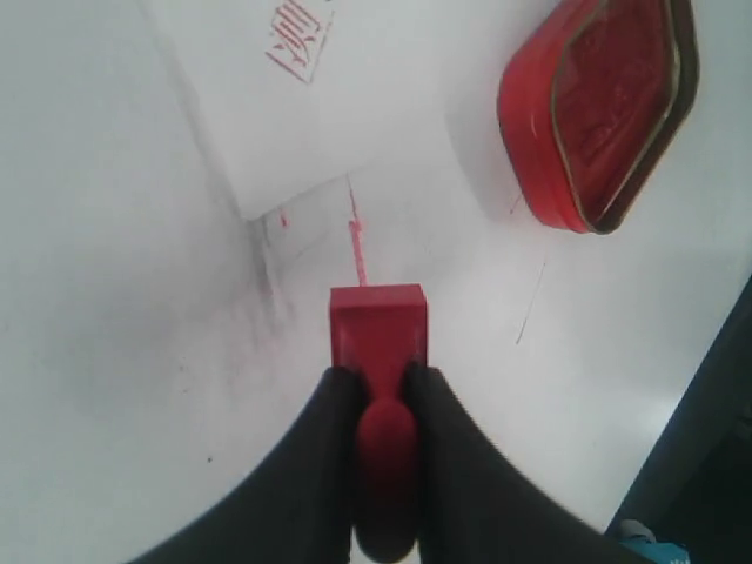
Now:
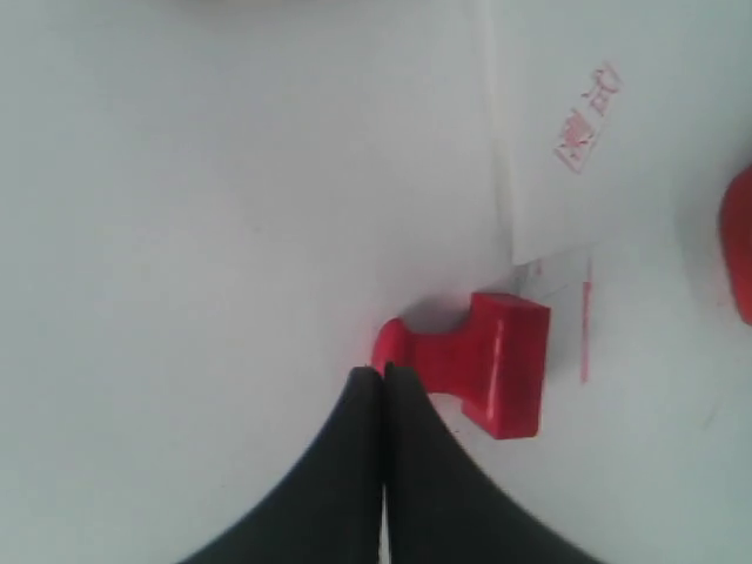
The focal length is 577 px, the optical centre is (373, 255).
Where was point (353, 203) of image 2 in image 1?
out of view
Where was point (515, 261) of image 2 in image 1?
[243, 215]
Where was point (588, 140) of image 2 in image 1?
[314, 35]
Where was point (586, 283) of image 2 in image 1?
[353, 223]
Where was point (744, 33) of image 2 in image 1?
out of view
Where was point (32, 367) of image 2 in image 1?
out of view
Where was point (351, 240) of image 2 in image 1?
out of view
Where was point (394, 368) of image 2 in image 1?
on the gripper
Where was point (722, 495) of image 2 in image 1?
[546, 402]
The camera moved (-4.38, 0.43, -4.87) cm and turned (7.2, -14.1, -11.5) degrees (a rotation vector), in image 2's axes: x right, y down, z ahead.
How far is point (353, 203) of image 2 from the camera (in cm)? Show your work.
Same point in image 1: out of view, so can't triangulate
Estimated depth ≈ 16.9 cm
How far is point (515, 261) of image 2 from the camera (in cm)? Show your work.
Same point in image 1: (243, 215)
Lens distortion: small
With the camera's turn undone = (243, 215) rotated by (-7.2, 14.1, 11.5) degrees = (390, 277)
Parallax in x = 390 - 515 = -125 px
Pixels from centre = 390 - 373 = 17 px
Depth = (focal length × move right - pixels from centre × move ahead) / parallax = (577 × (-4.38) - 17 × (-4.87)) / (-125) = (-2527.26 - (-82.79)) / (-125) = -2444.47 / (-125) = 19.6 cm
